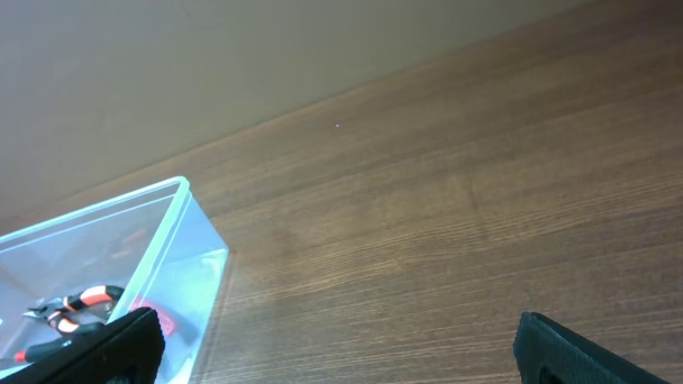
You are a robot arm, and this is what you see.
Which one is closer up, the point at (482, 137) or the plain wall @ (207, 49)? point at (482, 137)
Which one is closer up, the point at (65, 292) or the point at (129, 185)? point at (65, 292)
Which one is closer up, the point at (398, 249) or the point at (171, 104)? point at (398, 249)
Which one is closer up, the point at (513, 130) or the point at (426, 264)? point at (426, 264)
